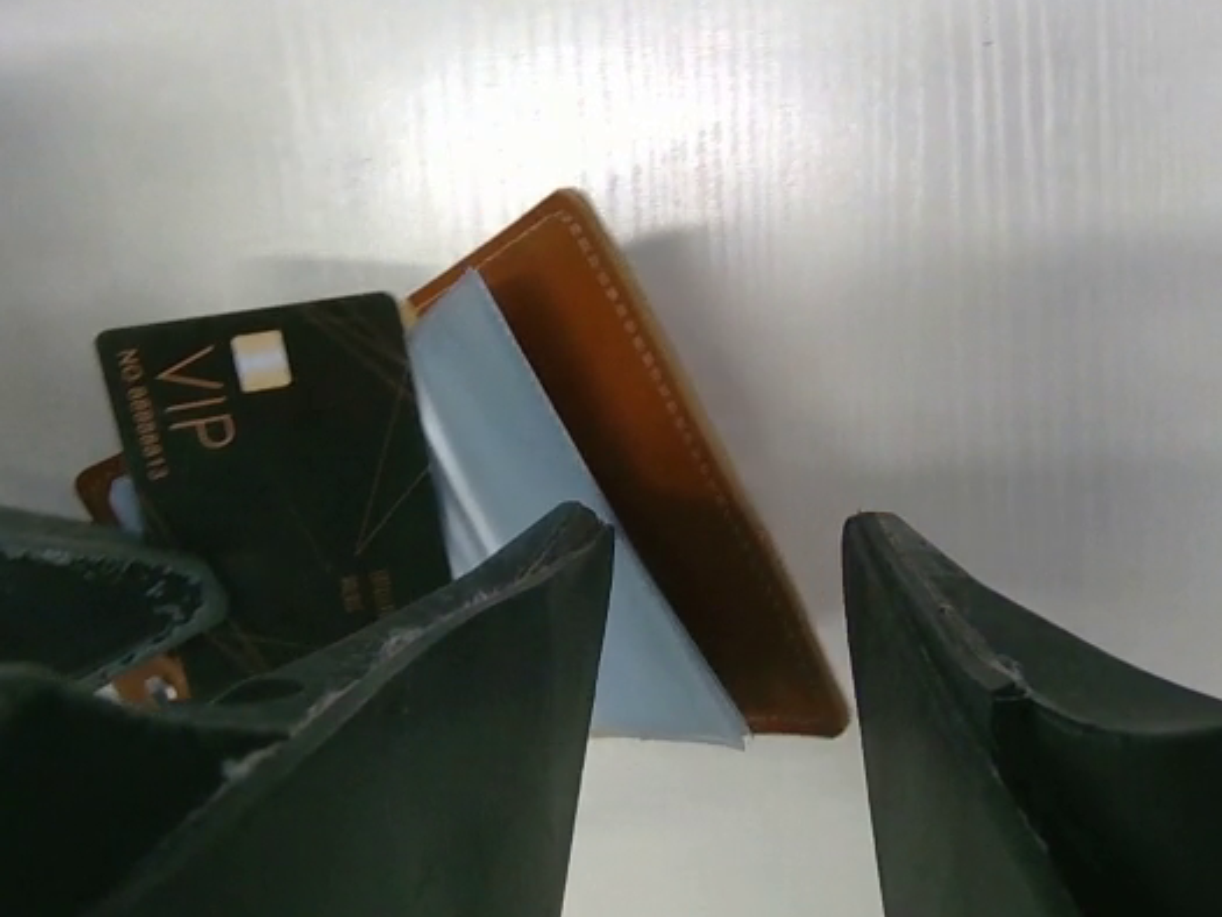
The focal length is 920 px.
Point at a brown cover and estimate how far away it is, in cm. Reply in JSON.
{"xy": [555, 273], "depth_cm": 16.2}
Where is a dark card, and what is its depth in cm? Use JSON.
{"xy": [275, 459], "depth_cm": 18.9}
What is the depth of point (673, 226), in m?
0.194
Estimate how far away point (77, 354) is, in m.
0.207
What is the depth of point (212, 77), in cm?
19.4
